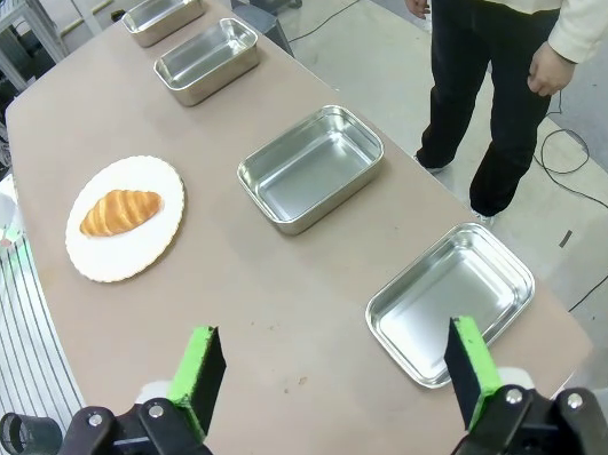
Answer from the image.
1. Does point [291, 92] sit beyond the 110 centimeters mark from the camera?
No
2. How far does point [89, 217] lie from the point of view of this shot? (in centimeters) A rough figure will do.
Depth: 60 centimeters.
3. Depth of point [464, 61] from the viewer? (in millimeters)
Depth: 993 millimeters.
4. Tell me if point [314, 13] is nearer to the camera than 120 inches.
Yes
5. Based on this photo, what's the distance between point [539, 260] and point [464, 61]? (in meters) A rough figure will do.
It's about 0.81 meters.
